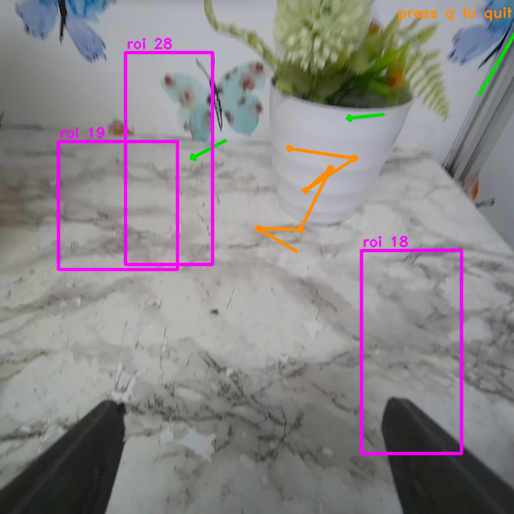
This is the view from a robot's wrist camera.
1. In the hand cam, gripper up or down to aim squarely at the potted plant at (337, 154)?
up
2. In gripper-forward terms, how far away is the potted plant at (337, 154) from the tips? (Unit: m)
~0.194 m
